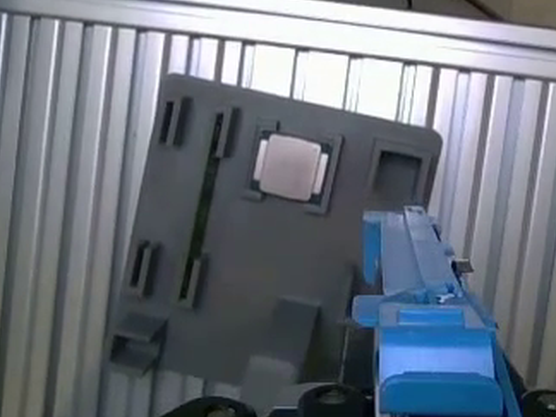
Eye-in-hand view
Query: the depth at the point at [18, 289], in centimetres? A rough figure will do. Just the number.
Result: 53
Query: the depth at the point at [205, 162], in centimetres? A rough figure will do. Just the number.
Result: 48
Query: the depth at the point at [409, 100], in centimetres? A rough figure will do. Just the number.
Result: 49
Query: the depth at the point at [136, 273], in centimetres? A rough figure will do. Just the number.
Result: 50
Query: the depth at the point at [369, 177], in centimetres? A rough figure will do. Just the number.
Result: 47
